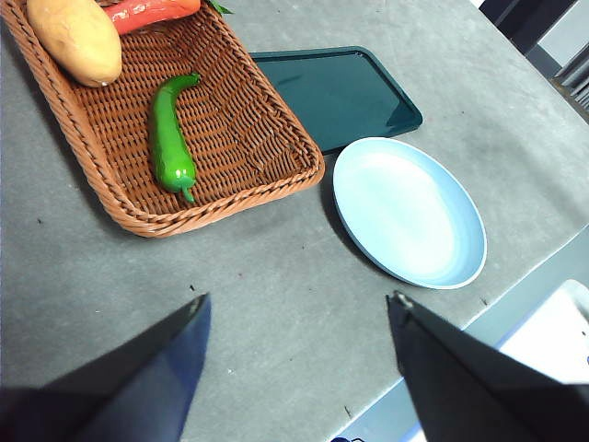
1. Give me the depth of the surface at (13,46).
386 mm.
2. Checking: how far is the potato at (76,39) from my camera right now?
336 mm.
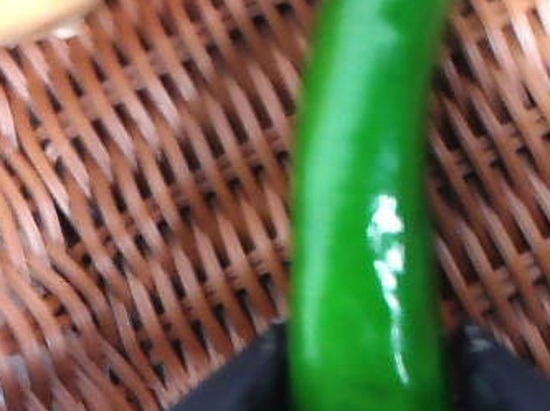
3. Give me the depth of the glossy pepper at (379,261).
106 mm.
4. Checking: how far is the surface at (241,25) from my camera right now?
147 mm.
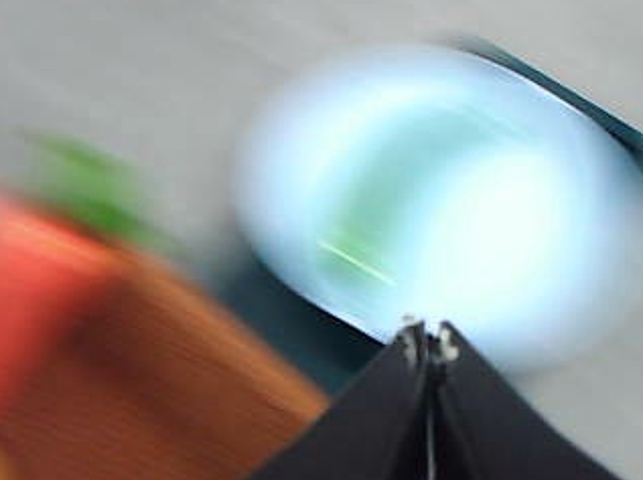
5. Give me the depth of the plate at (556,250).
517 mm.
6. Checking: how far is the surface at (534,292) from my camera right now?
502 mm.
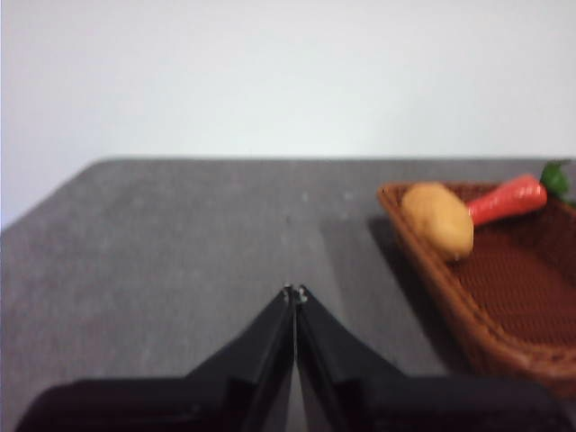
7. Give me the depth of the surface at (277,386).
98 mm.
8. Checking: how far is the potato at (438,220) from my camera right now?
388 mm.
